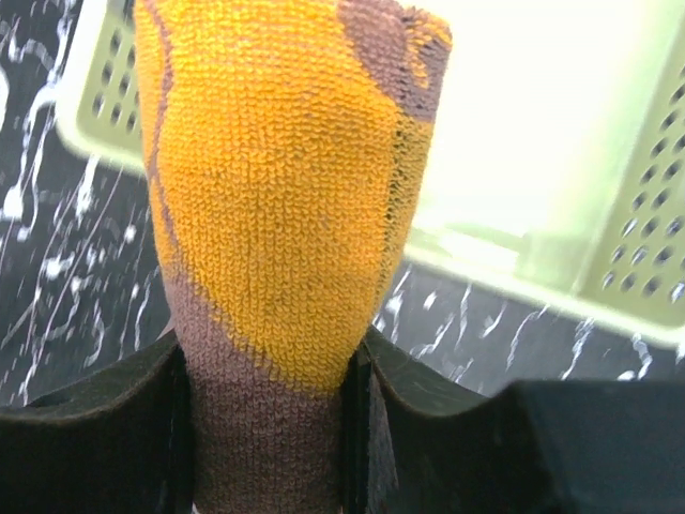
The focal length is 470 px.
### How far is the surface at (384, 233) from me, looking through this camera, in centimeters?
9.4 cm.

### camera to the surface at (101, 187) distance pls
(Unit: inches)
10.9 in.

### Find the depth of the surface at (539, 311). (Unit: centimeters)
28.4 cm.

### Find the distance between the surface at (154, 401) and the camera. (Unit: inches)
3.2 in.

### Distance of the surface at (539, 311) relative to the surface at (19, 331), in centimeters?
32.5 cm.

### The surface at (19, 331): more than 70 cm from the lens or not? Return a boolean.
False

